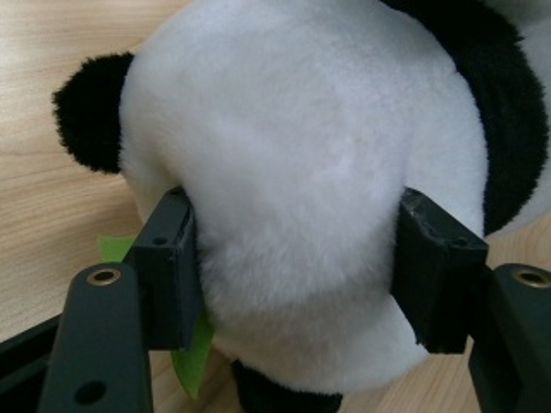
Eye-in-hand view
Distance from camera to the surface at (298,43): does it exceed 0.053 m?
Yes
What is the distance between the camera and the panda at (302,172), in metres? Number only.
0.095
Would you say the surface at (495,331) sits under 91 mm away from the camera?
Yes
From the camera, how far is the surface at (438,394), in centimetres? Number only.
17.4
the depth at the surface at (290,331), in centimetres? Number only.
10.2
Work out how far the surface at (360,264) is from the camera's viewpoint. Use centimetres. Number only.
9.7
